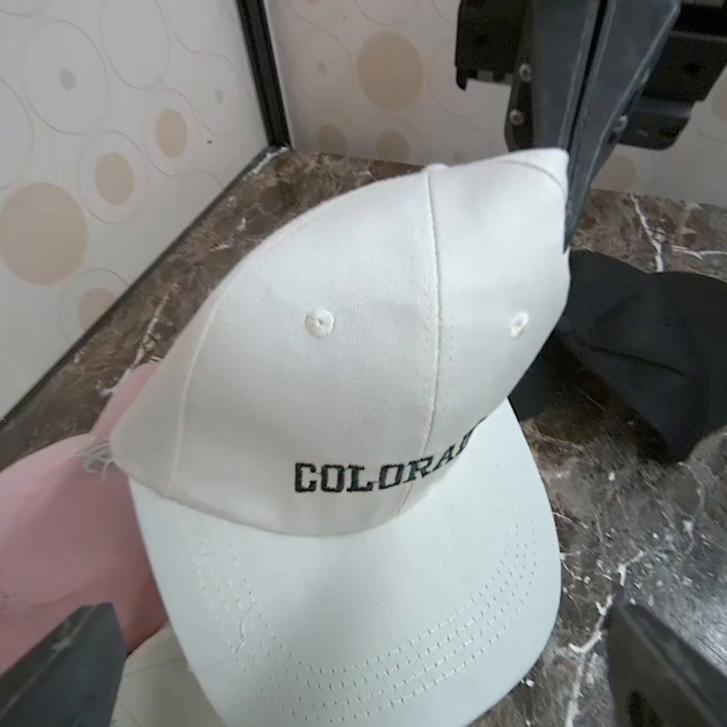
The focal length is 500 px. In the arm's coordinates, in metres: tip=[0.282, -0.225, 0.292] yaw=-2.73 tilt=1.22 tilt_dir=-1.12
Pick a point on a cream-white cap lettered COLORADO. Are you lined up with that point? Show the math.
Cream-white cap lettered COLORADO: at (322, 455)
Spot straight below the gripper: (397, 721)
Gap right in the image ~ -0.014 m
Gap up in the image ~ 0.054 m
Image right, in the arm's axes = (cos(yaw), sin(yaw)) = (cos(-2.73), sin(-2.73)) = (-0.916, -0.400)
Image up, in the arm's axes = (-sin(yaw), cos(yaw)) = (0.400, -0.916)
Move = gap right * image right + gap up * image up = -0.014 * (-0.916, -0.400) + 0.054 * (0.400, -0.916) = (0.034, -0.044) m
Target = tip + move = (0.282, -0.225) + (0.034, -0.044) = (0.316, -0.269) m
Distance to move = sqrt(0.034**2 + (-0.044)**2) = 0.056 m
Lined up (within 0.02 m)? 0.056 >= 0.02, so no
